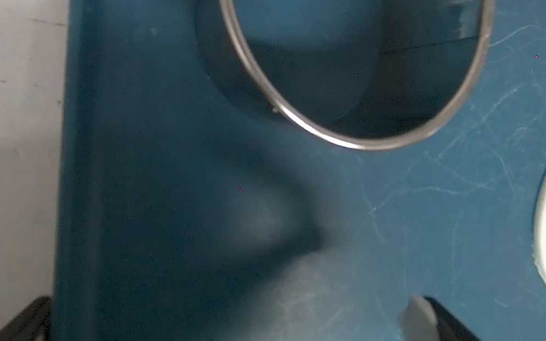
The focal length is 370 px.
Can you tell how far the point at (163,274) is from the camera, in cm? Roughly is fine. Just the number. 11
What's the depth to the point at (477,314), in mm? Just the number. 166
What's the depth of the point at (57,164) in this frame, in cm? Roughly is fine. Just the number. 9
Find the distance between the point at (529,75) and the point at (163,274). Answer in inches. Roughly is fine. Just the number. 6
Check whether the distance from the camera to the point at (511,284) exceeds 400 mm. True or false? False
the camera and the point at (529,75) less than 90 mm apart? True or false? False
